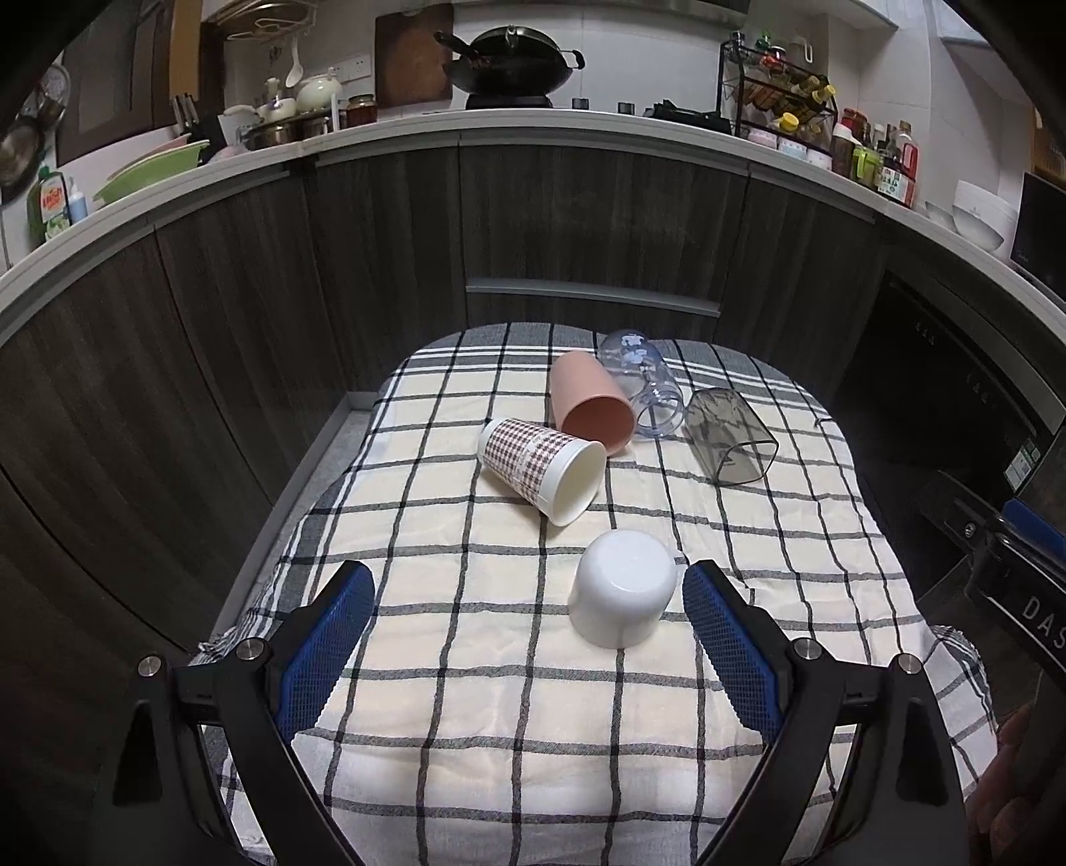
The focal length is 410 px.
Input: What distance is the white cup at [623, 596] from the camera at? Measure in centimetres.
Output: 23 cm.
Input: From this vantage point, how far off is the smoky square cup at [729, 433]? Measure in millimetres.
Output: 350 mm.
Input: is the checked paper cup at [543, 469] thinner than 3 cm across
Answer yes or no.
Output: No.
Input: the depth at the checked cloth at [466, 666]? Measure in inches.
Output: 10 in.
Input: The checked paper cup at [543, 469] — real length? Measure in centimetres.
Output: 11 cm.
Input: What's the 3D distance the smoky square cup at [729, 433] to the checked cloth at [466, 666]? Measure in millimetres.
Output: 299 mm.
